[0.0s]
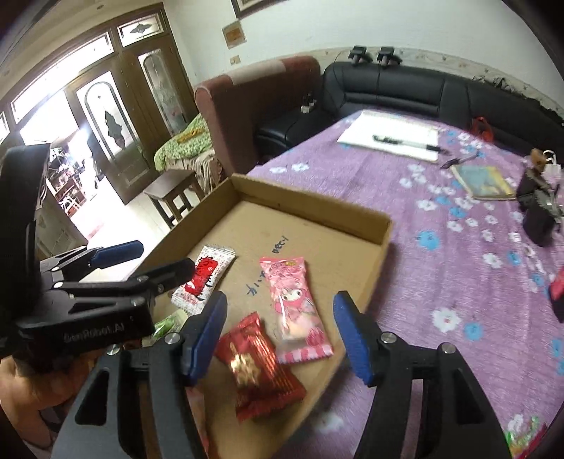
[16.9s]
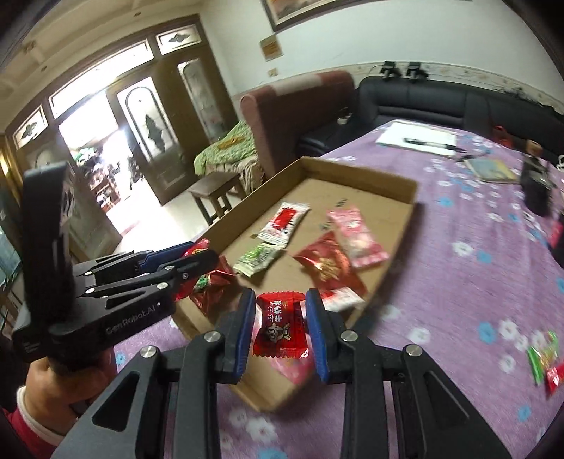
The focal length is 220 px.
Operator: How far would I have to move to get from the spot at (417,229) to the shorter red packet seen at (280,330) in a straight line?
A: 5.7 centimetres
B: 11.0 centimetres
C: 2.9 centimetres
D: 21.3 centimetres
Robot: D
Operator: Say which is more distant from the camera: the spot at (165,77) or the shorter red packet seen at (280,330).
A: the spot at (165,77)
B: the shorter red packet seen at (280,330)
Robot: A
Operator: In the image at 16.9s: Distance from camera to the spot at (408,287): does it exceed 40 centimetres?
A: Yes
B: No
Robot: B
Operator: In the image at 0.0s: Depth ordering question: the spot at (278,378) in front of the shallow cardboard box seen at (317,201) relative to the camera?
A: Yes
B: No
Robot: A
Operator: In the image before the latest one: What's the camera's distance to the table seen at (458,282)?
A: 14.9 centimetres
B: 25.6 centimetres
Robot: A
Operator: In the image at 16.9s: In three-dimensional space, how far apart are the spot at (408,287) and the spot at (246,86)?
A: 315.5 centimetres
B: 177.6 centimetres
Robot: A
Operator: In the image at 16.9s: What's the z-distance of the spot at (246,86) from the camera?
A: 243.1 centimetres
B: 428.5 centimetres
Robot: A
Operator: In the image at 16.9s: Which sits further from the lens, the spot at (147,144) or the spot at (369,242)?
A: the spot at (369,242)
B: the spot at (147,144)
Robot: B
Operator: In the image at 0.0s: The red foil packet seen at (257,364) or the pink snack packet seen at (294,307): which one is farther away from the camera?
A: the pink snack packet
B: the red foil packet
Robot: A
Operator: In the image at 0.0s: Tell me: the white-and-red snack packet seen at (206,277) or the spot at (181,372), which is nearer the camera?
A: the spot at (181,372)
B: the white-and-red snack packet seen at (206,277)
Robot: A
